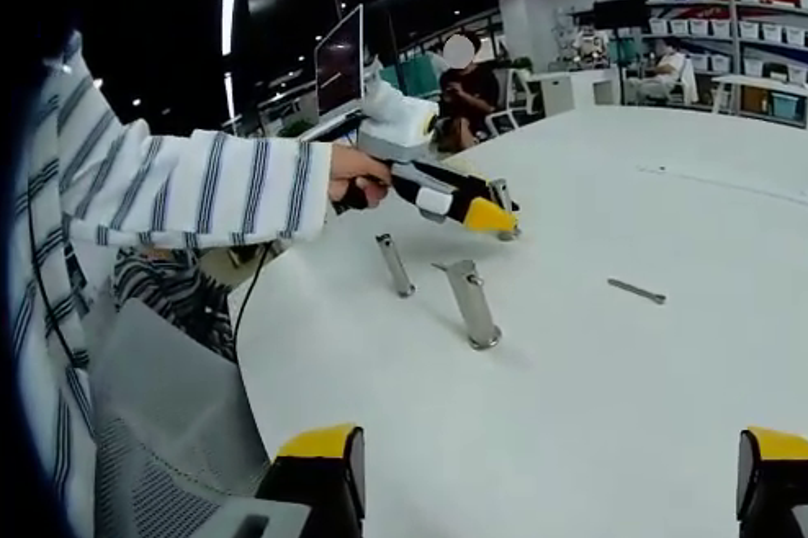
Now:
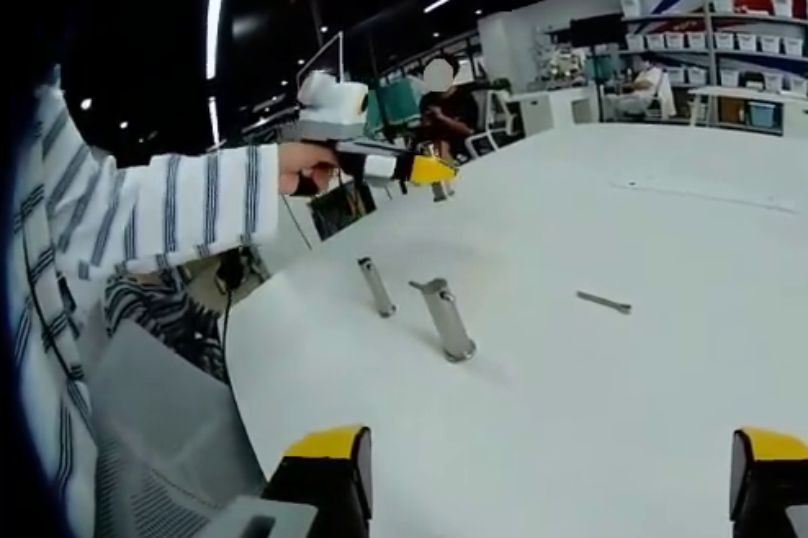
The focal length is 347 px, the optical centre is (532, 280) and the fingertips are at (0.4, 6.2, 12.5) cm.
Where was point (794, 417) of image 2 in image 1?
[807, 419]
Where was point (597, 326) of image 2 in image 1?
[624, 316]
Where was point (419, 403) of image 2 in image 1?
[439, 390]
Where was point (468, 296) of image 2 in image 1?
[495, 280]
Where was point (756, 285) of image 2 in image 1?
[784, 281]
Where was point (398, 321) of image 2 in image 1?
[418, 302]
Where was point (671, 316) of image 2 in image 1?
[701, 309]
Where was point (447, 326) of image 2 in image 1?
[472, 311]
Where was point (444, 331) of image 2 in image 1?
[469, 316]
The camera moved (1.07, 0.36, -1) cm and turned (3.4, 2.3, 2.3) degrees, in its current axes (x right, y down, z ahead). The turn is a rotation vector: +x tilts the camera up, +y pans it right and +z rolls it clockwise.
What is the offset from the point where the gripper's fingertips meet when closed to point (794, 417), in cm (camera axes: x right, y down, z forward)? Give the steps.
In image 1: (807, 419)
Lens distortion: too large to triangulate
Depth by eye ≈ 15.5 cm
Right of the camera ≈ 16.0 cm
Down from the camera ≈ 8.4 cm
Offset = (right, down, depth) - fingertips = (16.0, 8.4, 15.5) - (0.4, 6.2, 12.5) = (15.6, 2.2, 3.0) cm
Between the fingers? no
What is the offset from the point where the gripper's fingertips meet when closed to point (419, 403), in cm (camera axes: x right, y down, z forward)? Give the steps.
In image 1: (439, 390)
Lens distortion: too large to triangulate
Depth by eye ≈ 22.7 cm
Right of the camera ≈ -8.1 cm
Down from the camera ≈ 8.7 cm
Offset = (right, down, depth) - fingertips = (-8.1, 8.7, 22.7) - (0.4, 6.2, 12.5) = (-8.5, 2.5, 10.2) cm
Between the fingers? no
